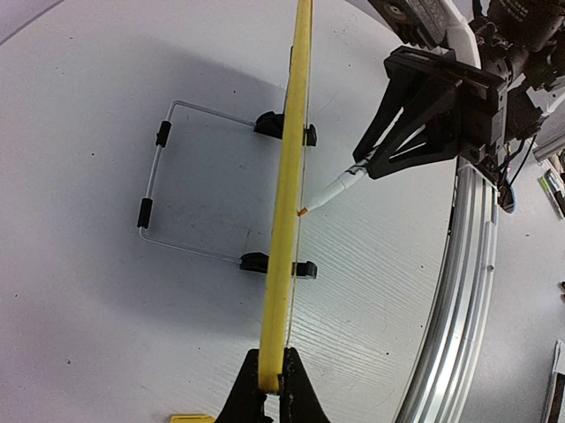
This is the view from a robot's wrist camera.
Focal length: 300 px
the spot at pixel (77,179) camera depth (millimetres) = 256
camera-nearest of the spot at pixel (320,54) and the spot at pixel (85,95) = spot at pixel (85,95)
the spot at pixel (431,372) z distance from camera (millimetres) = 292
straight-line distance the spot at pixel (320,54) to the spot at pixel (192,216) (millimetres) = 328
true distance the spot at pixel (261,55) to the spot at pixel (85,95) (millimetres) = 242
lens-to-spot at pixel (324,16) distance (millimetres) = 479
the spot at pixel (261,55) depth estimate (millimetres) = 388
